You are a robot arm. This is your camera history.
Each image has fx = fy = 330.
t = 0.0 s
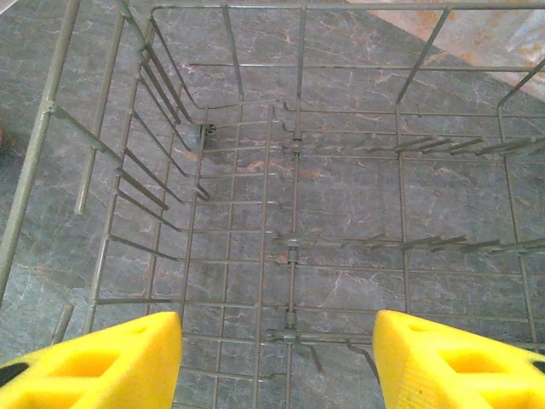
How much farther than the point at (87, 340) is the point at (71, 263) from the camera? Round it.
Around 29cm
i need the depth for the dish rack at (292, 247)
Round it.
Around 34cm
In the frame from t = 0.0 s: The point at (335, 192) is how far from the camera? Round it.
Around 38cm
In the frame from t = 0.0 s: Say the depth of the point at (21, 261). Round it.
Around 37cm
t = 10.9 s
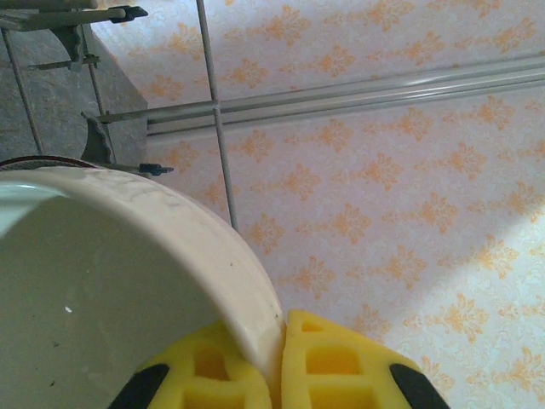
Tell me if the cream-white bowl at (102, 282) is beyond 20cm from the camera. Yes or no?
No
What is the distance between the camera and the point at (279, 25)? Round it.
Around 41cm
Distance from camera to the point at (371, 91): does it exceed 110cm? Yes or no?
No
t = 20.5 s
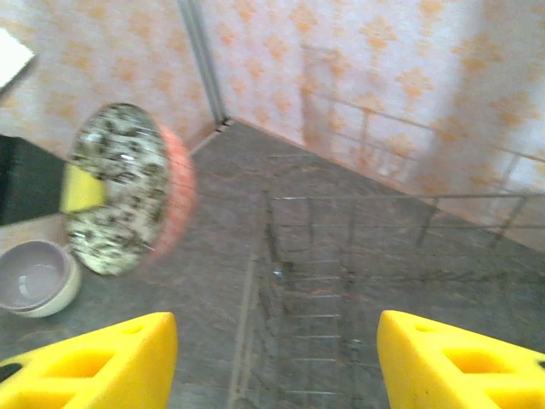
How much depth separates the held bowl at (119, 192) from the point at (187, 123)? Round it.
Around 60cm
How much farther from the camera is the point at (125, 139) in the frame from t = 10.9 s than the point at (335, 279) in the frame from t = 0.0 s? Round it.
8cm
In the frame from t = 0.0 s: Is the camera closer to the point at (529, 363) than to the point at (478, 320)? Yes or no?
Yes
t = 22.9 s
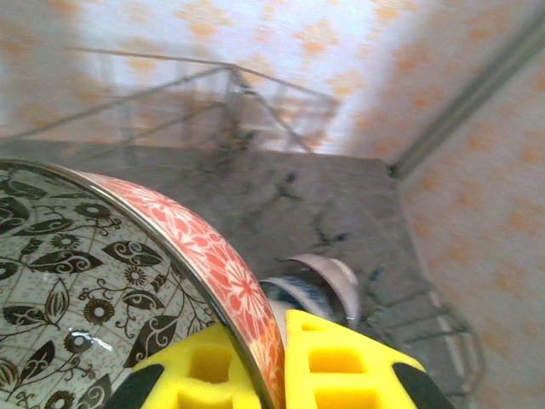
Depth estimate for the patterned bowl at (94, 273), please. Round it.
Around 12cm
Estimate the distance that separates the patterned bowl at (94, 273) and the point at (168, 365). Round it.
Around 7cm
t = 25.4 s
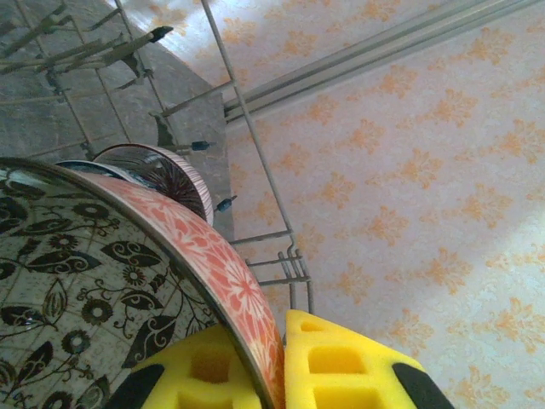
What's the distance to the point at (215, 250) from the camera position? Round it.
Around 7cm
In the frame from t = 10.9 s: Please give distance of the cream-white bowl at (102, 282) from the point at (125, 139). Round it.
Around 36cm
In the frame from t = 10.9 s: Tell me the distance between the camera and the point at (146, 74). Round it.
Around 46cm
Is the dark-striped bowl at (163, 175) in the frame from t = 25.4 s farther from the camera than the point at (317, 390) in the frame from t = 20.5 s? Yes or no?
No
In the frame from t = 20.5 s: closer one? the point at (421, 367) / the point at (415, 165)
The point at (421, 367)
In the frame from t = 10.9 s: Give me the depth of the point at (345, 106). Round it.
Around 52cm
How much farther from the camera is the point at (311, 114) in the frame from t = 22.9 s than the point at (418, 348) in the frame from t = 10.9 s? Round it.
12cm
